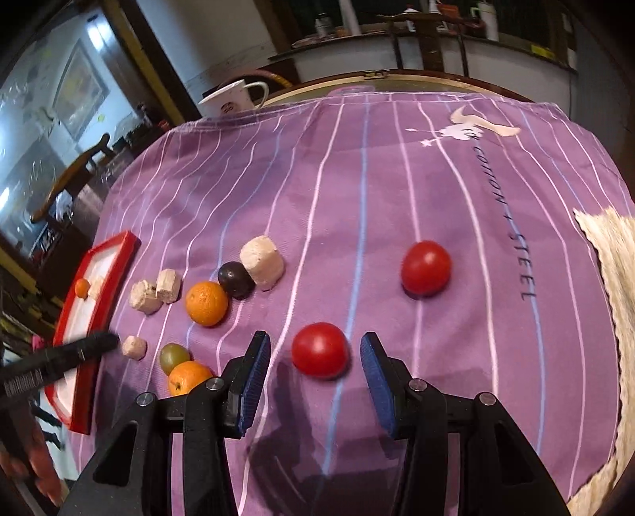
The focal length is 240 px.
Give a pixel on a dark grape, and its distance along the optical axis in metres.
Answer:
(235, 280), 0.173 metres

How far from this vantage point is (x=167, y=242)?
249mm

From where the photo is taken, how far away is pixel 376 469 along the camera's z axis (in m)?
0.095

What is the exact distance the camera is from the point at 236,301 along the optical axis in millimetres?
185

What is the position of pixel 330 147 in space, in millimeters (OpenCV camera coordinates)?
(20, -154, 270)

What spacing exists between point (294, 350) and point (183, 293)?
14.4cm

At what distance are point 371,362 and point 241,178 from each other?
28.2 centimetres

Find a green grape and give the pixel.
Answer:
(173,356)

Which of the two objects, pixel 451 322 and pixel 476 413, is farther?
pixel 451 322

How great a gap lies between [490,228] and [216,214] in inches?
10.47

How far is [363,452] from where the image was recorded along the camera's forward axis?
10.3 centimetres

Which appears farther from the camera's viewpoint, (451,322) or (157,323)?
(157,323)

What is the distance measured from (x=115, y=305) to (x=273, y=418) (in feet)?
0.902

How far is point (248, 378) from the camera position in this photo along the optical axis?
0.082 metres

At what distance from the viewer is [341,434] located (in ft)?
0.366

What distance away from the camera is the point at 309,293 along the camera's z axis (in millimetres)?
169

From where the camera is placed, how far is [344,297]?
0.526 feet

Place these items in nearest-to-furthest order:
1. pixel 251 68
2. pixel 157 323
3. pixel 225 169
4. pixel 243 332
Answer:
pixel 243 332, pixel 157 323, pixel 225 169, pixel 251 68

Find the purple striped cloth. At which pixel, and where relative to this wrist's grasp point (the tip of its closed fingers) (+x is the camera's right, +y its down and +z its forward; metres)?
[357,178], offset (0.040, -0.126, 0.088)

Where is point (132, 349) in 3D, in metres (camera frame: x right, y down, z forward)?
(-0.171, 0.072, 0.174)
